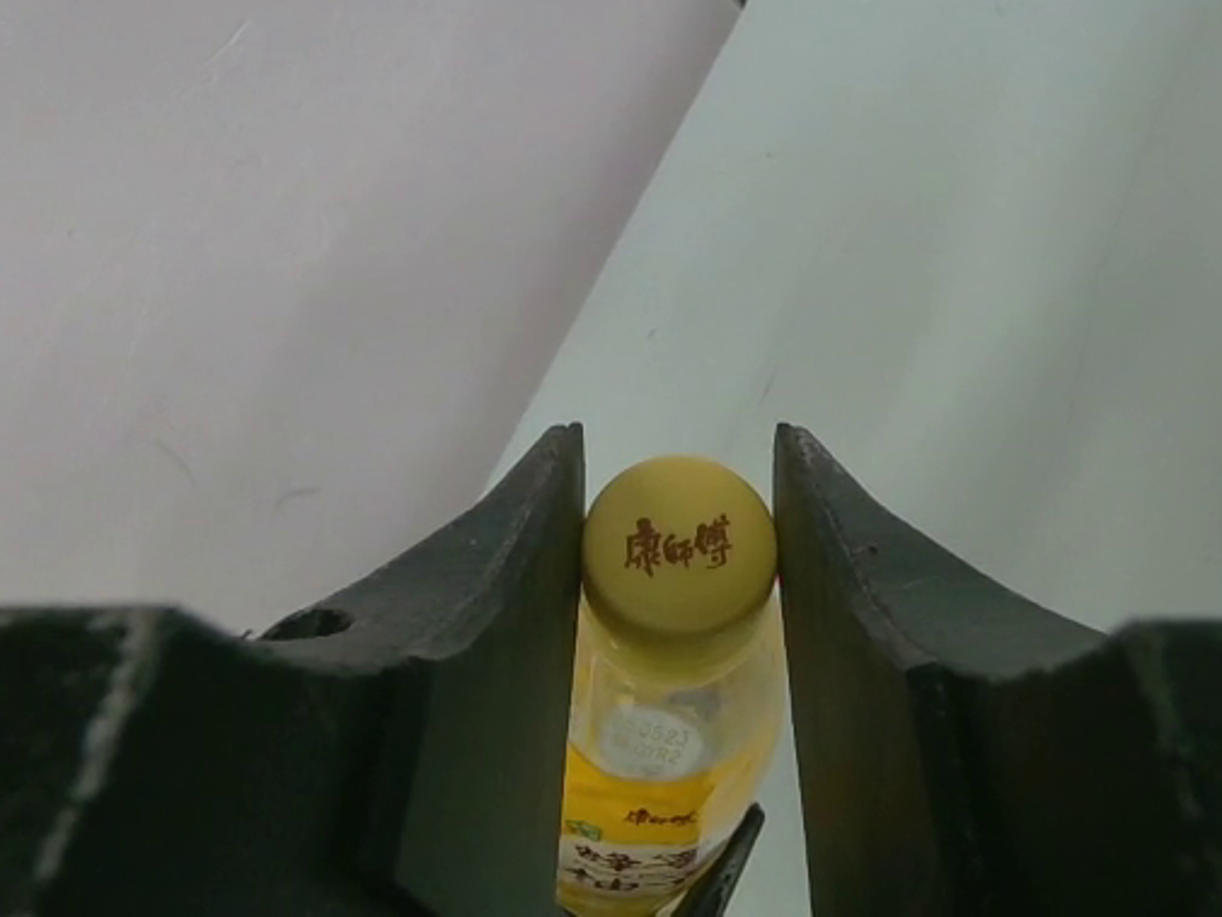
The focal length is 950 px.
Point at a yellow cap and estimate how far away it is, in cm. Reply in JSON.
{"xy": [681, 531], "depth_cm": 13.6}
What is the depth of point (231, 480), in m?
0.720
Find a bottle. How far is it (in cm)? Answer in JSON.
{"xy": [681, 644], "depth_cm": 13.2}
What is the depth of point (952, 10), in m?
0.686
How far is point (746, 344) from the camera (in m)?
0.670
